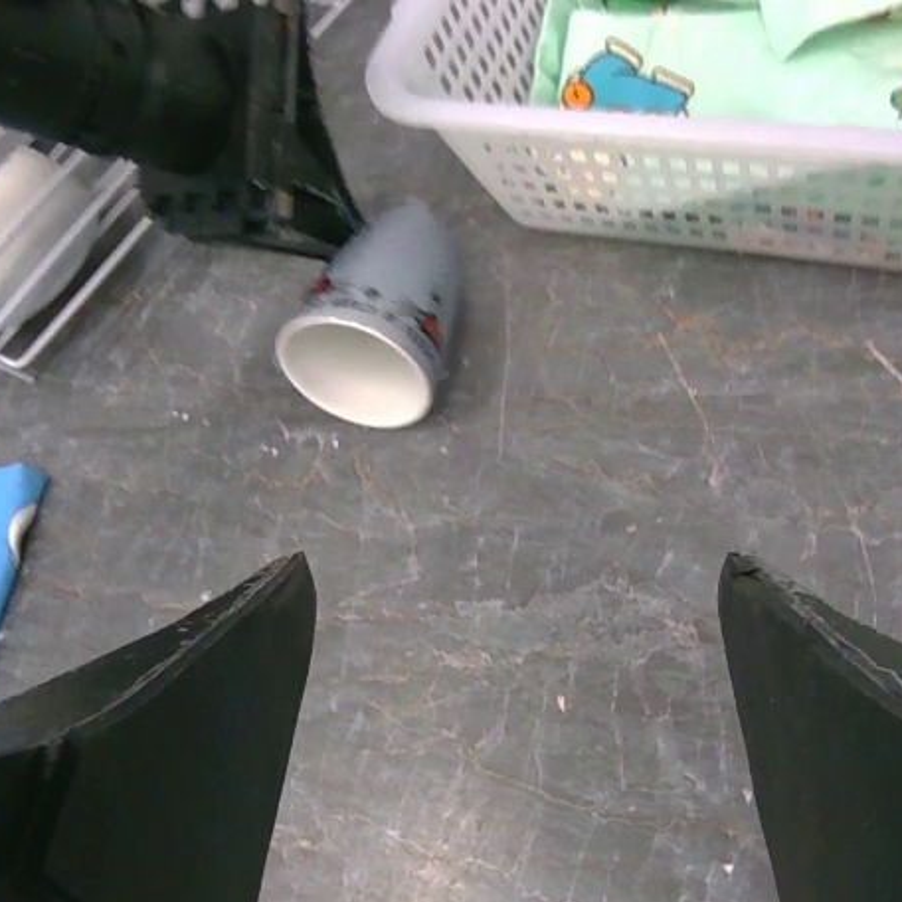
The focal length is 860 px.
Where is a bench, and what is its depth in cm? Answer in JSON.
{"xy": [639, 455], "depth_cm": 36.2}
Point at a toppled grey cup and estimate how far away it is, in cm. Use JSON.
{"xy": [382, 297], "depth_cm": 35.7}
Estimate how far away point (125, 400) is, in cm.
44.8
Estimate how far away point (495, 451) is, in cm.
37.9
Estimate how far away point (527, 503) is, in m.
0.363
